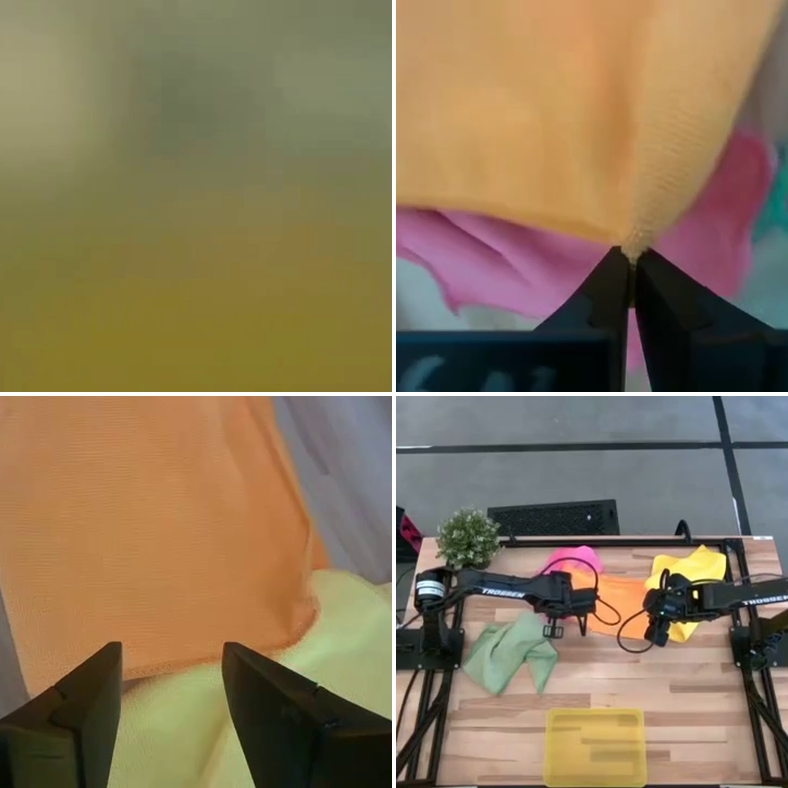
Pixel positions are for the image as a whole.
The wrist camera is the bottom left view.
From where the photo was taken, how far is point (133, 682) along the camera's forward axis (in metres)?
0.192

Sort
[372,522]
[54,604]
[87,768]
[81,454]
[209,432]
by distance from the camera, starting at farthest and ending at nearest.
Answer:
[372,522] → [209,432] → [81,454] → [54,604] → [87,768]

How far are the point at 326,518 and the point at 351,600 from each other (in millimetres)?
60

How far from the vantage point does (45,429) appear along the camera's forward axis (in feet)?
0.670

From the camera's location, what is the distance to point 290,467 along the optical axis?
25.2 cm

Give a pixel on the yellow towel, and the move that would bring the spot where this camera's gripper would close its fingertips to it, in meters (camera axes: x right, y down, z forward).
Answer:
(356, 657), offset (0.101, 0.020, 0.118)

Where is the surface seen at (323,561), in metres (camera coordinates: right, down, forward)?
(0.080, -0.020, 0.243)

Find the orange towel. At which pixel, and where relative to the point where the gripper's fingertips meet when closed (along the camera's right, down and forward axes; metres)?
(138,527), offset (-0.028, -0.058, 0.101)

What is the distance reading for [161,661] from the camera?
19.9 cm

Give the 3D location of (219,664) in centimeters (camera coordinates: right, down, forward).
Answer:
(1.2, 4.1, 20.4)

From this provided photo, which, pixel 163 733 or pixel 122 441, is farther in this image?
pixel 122 441

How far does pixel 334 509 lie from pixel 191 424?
0.113m

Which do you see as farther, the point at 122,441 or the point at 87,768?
the point at 122,441

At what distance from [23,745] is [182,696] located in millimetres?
165

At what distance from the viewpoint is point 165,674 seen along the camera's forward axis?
197 millimetres

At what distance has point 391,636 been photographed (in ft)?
0.777

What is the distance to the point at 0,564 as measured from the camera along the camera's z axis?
182 millimetres

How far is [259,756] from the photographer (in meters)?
0.083

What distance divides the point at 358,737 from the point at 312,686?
25 millimetres
